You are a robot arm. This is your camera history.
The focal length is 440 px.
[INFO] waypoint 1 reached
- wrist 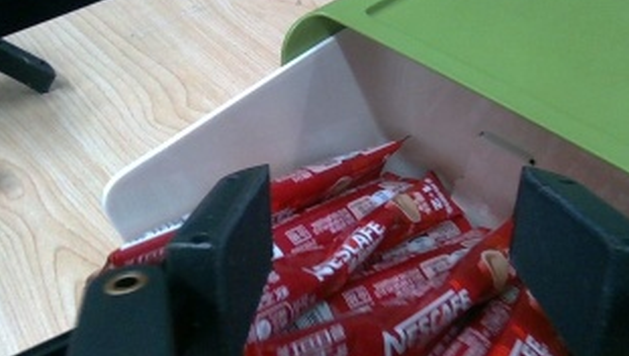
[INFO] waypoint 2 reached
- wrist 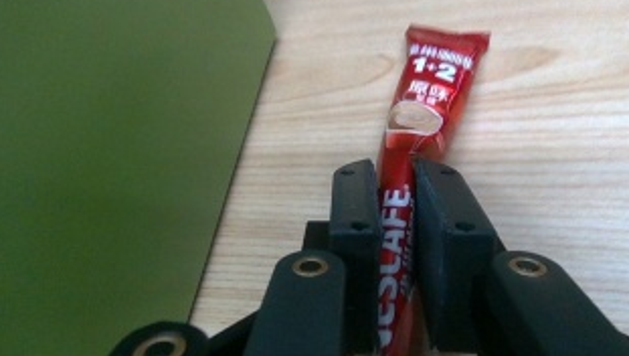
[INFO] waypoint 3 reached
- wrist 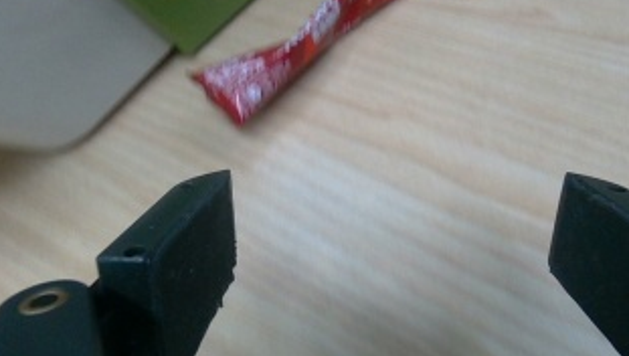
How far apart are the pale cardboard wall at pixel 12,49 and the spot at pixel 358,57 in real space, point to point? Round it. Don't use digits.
Twelve centimetres.
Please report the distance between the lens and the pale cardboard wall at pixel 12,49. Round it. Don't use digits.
Fourteen centimetres.
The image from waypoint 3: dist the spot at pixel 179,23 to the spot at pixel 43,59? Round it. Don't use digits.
Six centimetres.
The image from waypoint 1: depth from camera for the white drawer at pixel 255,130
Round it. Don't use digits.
Sixteen centimetres.
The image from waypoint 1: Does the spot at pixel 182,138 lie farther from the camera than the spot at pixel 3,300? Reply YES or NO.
NO.
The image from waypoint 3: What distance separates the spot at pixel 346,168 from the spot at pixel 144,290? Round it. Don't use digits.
Ten centimetres.
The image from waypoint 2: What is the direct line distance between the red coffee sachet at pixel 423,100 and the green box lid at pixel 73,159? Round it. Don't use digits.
Eight centimetres.
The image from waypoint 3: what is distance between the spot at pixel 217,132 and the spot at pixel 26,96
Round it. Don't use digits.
Six centimetres.
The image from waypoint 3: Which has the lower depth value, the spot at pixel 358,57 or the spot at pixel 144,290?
The spot at pixel 144,290.
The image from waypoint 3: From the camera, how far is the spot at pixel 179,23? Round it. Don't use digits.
Nineteen centimetres.
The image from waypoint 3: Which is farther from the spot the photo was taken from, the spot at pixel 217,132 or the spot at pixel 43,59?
The spot at pixel 217,132.
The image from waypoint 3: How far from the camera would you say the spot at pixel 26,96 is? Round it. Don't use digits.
Fifteen centimetres.
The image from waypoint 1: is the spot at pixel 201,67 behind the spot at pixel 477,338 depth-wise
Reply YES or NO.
YES.
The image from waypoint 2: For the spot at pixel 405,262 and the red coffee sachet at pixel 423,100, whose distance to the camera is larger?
The red coffee sachet at pixel 423,100.
